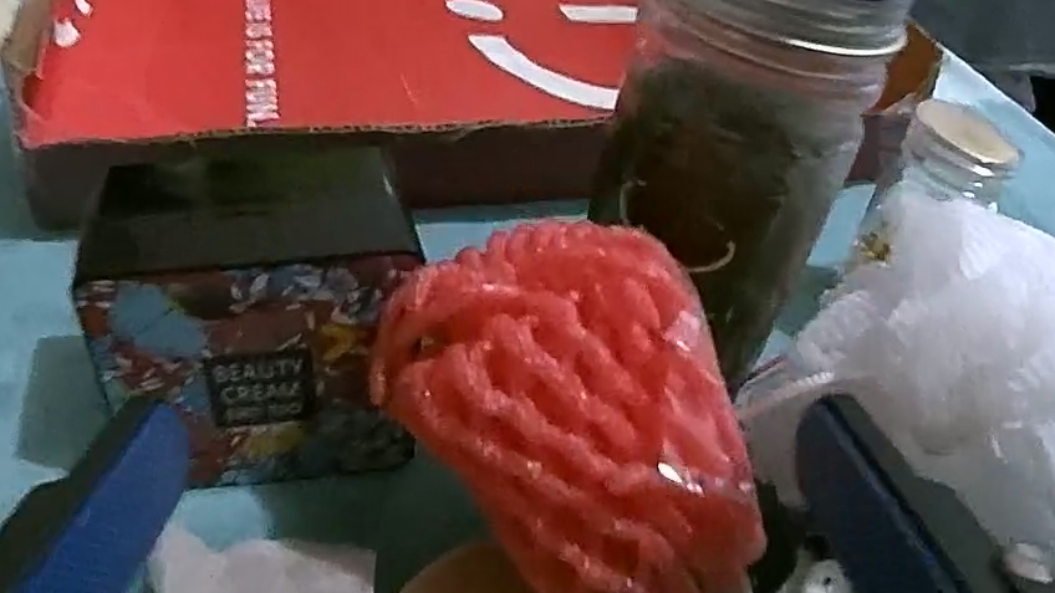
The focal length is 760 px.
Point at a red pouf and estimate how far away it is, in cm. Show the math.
Position in the image: (553, 358)
Endpoints: (458, 473), (724, 388)
Size in pixels = sqrt((724 - 458)^2 + (473 - 388)^2) = 279 px
Physical size ≈ 4.6 cm
Depth = focal length * physical size / size in pixels = 760 * 4.6 / 279 = 12.5 cm
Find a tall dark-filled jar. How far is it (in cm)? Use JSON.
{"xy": [774, 27], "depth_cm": 13.0}
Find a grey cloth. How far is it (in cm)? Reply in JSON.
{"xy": [1017, 10], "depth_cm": 88.4}
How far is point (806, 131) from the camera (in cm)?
14.1
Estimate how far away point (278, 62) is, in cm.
32.8
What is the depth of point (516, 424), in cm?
11.5
